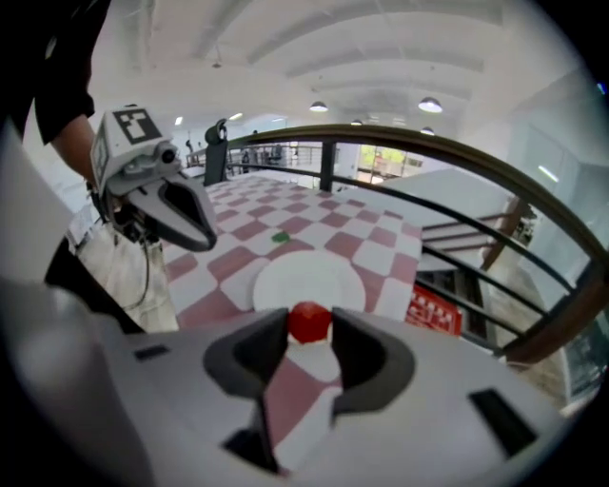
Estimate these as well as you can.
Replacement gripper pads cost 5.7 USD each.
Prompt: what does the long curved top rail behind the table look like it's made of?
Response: It looks like it's made of wood.

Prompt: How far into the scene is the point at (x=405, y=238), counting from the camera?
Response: approximately 12.8 inches

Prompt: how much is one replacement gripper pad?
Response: 5.7 USD each

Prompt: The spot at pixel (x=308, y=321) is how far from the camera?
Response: approximately 3.8 inches

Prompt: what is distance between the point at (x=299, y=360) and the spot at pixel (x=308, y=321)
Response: approximately 3.0 inches

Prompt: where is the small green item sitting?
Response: It's on the checked tabletop, just behind the white plate.

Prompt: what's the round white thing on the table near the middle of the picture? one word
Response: Plate

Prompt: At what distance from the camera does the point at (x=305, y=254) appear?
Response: approximately 9.8 inches

